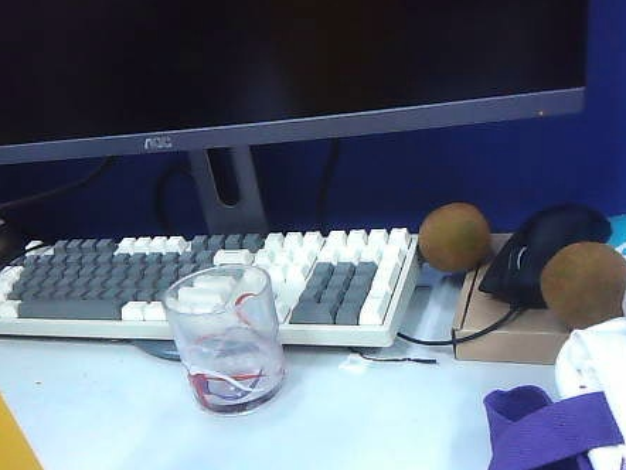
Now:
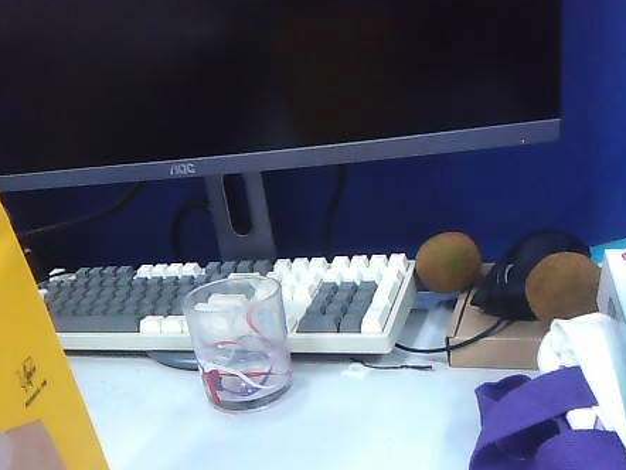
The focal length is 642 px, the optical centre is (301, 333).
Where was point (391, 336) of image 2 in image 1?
[392, 327]
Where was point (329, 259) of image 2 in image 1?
[324, 234]
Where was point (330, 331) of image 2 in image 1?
[326, 323]
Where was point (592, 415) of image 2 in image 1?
[618, 456]
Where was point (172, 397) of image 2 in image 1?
[157, 394]
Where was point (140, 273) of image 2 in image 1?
[122, 249]
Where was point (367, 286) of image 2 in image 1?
[366, 268]
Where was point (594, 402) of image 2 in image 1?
[620, 440]
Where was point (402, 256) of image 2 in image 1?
[404, 232]
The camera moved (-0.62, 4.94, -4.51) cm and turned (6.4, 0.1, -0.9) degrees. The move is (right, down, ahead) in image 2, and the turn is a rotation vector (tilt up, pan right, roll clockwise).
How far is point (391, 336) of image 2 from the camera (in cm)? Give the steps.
Match in image 1: (392, 327)
Lens distortion: small
Without the rotation = (392, 327) rotated by (-6.4, -0.1, 0.9) degrees = (391, 400)
Parallax in y = 400 - 336 = 64 px
Pixels from centre = 400 - 333 = 67 px
Depth = (focal length * move down - pixels from centre * move ahead) / parallax = (642 * 4.94 - 67 * (-4.51)) / 64 = (3171.48 - (-302.17)) / 64 = 3473.65 / 64 = 54.3 cm
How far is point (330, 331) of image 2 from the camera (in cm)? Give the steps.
Match in image 1: (326, 323)
Lens distortion: small
Without the rotation = (326, 323) rotated by (-6.4, -0.1, 0.9) degrees = (325, 395)
Parallax in y = 395 - 331 = 64 px
Pixels from centre = 395 - 333 = 62 px
Depth = (focal length * move down - pixels from centre * move ahead) / parallax = (642 * 4.94 - 62 * (-4.51)) / 64 = (3171.48 - (-279.62)) / 64 = 3451.1 / 64 = 53.9 cm
